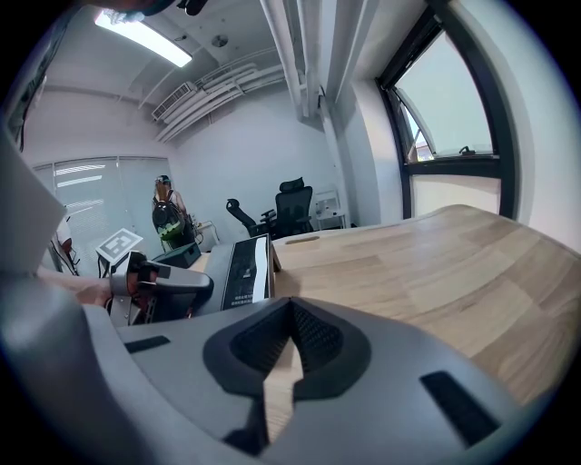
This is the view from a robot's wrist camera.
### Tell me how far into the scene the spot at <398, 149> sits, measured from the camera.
Around 86 cm.

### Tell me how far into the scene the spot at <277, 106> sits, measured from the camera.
Around 174 cm.

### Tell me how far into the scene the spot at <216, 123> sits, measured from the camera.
Around 192 cm.

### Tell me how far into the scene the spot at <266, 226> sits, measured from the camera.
Around 167 cm.

